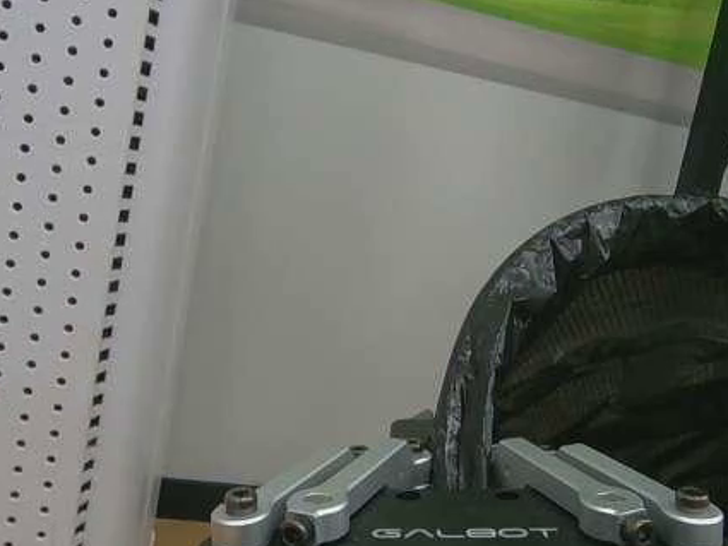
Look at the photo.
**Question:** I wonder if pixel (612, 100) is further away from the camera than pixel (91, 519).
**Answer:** yep

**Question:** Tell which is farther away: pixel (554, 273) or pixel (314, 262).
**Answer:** pixel (314, 262)

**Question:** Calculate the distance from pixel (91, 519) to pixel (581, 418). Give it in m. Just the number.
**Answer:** 0.311

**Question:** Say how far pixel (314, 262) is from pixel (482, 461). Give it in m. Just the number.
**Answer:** 0.762

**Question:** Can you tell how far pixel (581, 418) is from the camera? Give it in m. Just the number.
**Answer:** 0.268

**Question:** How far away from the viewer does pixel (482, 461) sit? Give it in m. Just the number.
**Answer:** 0.186

